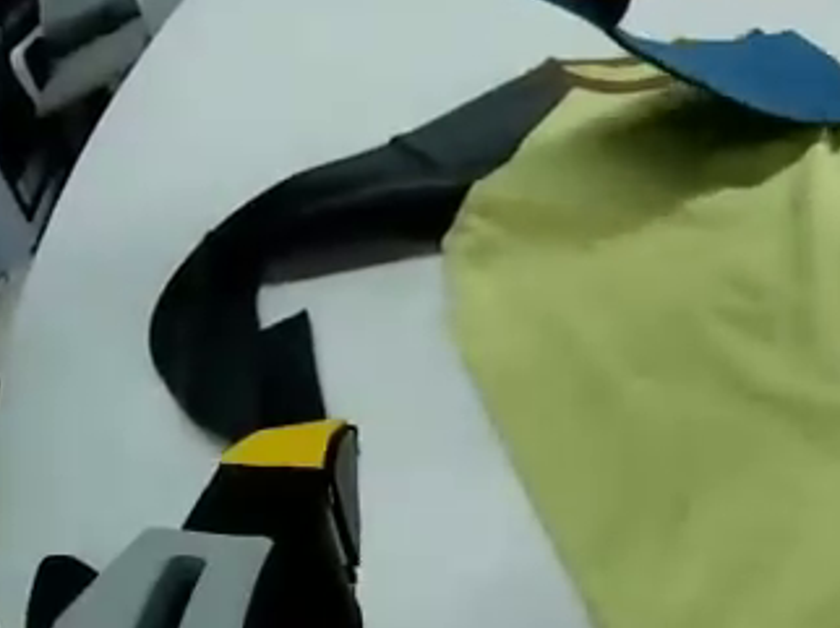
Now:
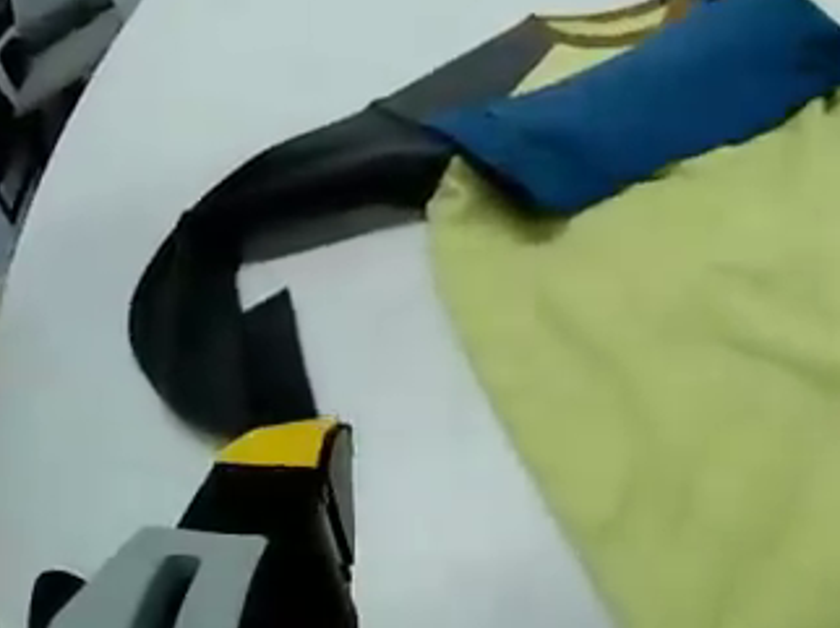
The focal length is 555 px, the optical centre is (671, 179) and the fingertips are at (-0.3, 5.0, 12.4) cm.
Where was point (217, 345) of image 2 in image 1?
[235, 359]
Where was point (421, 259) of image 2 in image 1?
[435, 289]
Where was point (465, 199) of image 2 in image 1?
[480, 234]
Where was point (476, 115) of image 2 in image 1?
[493, 154]
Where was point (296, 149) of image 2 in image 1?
[318, 179]
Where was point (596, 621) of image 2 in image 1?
out of view
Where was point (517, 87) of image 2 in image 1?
[535, 128]
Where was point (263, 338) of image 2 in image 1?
[280, 356]
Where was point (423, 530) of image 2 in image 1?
[425, 546]
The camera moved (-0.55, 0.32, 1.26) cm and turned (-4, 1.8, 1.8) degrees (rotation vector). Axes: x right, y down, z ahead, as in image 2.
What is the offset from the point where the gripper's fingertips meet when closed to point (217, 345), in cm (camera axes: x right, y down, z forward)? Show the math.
Same point in image 1: (235, 359)
Lens distortion: too large to triangulate
Depth by eye: about 17.3 cm
Right of the camera: about -19.8 cm
Down from the camera: about 7.2 cm
From the fingertips = (right, down, depth) - fingertips = (-19.8, 7.2, 17.3) - (-0.3, 5.0, 12.4) = (-19.5, 2.2, 4.9) cm
Would closing now pinch that exact spot? no
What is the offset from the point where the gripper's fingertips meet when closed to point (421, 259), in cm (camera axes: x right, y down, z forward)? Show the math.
Same point in image 1: (435, 289)
Lens distortion: too large to triangulate
Depth by eye: about 23.8 cm
Right of the camera: about -11.7 cm
Down from the camera: about 3.7 cm
From the fingertips = (right, down, depth) - fingertips = (-11.7, 3.7, 23.8) - (-0.3, 5.0, 12.4) = (-11.4, -1.3, 11.4) cm
Would closing now pinch that exact spot? no
